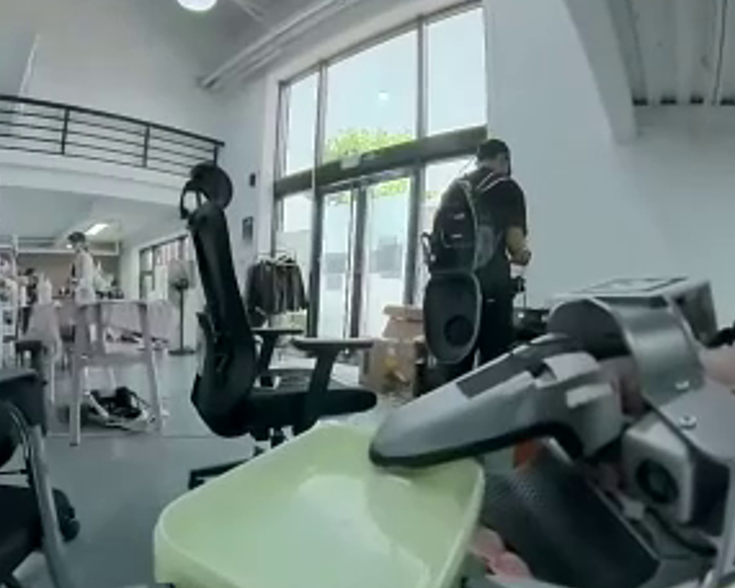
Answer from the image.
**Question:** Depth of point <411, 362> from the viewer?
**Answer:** 130.3 in

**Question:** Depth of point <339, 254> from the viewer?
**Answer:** 195.2 in

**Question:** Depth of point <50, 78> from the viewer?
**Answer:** 160.3 in

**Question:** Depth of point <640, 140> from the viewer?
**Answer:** 111.0 in

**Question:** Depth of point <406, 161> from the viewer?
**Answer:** 171.0 in

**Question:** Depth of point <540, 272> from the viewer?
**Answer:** 127.2 in

